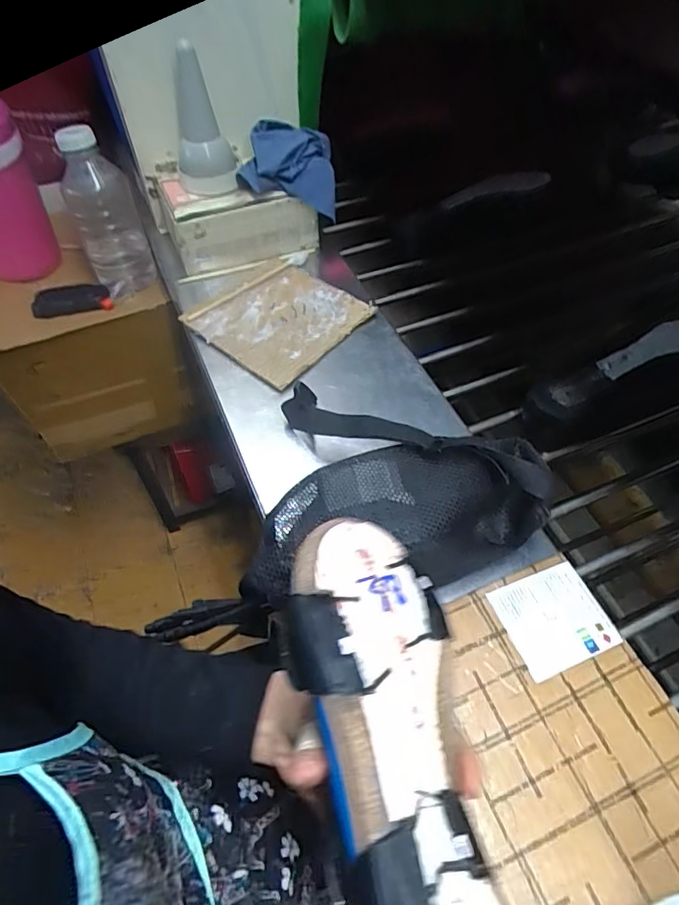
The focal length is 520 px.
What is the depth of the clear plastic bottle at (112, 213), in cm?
75.5
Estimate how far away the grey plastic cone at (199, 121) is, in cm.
60.8
